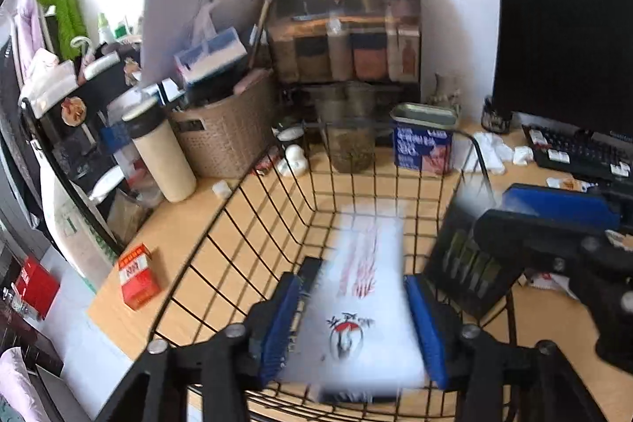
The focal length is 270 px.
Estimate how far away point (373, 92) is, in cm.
38.2
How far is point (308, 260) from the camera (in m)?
0.274
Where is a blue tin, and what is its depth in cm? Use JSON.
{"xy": [425, 127], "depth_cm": 33.8}
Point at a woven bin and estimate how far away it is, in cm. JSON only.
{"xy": [222, 135], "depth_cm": 36.3}
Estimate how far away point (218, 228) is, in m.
0.350
